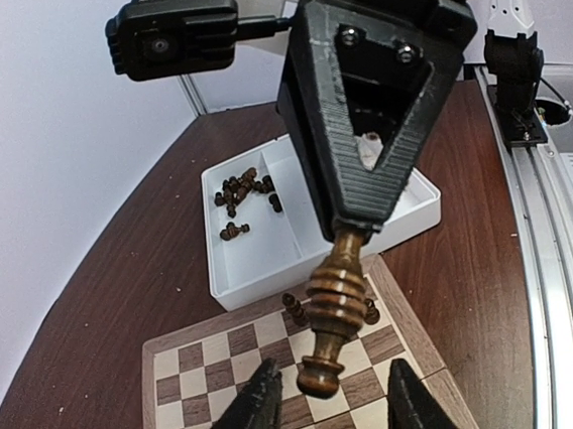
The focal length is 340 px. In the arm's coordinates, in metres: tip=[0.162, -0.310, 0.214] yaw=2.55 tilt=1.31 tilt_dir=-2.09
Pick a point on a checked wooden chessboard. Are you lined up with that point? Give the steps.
Checked wooden chessboard: pixel (198, 365)
Spot straight below the gripper: (335, 374)
Gap right in the image ≈ -0.186 m
Gap up in the image ≈ 0.080 m
Image right, in the arm's axes = (cos(yaw), sin(yaw)) = (cos(2.55), sin(2.55)) = (-0.830, 0.558)
Image up, in the arm's axes = (-sin(yaw), cos(yaw)) = (-0.558, -0.830)
Move = gap right × image right + gap up × image up = -0.186 × (-0.830, 0.558) + 0.080 × (-0.558, -0.830) = (0.110, -0.170) m
Goal = tip + move = (0.162, -0.310) + (0.110, -0.170) = (0.272, -0.480) m
Length of the move = √(0.110² + (-0.170)²) = 0.202 m
Lined up (within 0.02 m)? 0.202 ≥ 0.02, so no
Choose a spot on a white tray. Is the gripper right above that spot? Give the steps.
White tray: pixel (278, 238)
Spot straight below the gripper: (335, 374)
Gap right in the image ≈ -0.125 m
Gap up in the image ≈ 0.260 m
Image right, in the arm's axes = (cos(yaw), sin(yaw)) = (cos(2.55), sin(2.55)) = (-0.830, 0.558)
Image up, in the arm's axes = (-sin(yaw), cos(yaw)) = (-0.558, -0.830)
Move = gap right × image right + gap up × image up = -0.125 × (-0.830, 0.558) + 0.260 × (-0.558, -0.830) = (-0.041, -0.286) m
Goal = tip + move = (0.162, -0.310) + (-0.041, -0.286) = (0.121, -0.596) m
Length of the move = √((-0.041)² + (-0.286)²) = 0.289 m
Lined up (within 0.02 m)? 0.289 ≥ 0.02, so no
